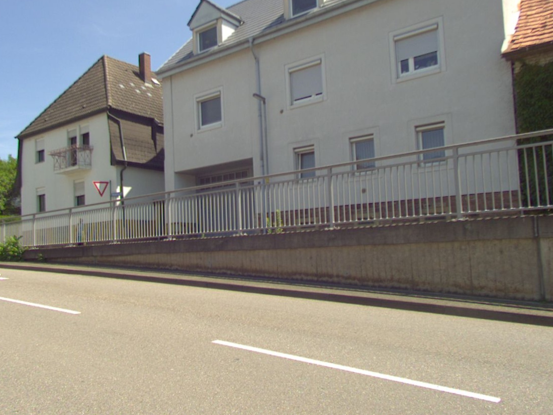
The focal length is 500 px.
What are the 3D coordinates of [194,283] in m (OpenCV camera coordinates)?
(-1.84, 1.65, 11.05)

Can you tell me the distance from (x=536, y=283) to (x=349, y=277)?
3.19 meters

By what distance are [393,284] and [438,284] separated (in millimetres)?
812

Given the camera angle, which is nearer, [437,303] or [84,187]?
[437,303]

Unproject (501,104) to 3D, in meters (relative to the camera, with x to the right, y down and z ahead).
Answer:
(6.17, -2.76, 14.75)

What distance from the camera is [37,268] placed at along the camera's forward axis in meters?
15.1

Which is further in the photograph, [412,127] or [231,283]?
[412,127]

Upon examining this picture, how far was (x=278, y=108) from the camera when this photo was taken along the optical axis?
1874 centimetres

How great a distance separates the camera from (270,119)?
1893 centimetres

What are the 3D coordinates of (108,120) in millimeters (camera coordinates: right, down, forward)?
(-8221, -4144, 23871)

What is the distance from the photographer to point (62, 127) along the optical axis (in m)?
26.0

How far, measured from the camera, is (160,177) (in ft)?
86.1

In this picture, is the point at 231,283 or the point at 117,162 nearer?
the point at 231,283

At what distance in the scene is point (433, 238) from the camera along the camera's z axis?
9.11 meters

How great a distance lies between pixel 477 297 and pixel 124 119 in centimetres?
2038

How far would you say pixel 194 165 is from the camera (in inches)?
829

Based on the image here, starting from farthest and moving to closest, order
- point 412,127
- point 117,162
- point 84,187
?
point 84,187 > point 117,162 > point 412,127

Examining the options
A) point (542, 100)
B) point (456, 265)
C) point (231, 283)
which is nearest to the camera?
point (456, 265)

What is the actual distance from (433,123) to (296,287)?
27.6 feet

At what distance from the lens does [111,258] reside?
14.6 m

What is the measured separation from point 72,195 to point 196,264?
52.0 ft

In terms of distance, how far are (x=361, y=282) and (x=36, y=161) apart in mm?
24072

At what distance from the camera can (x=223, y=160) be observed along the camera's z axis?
2015cm
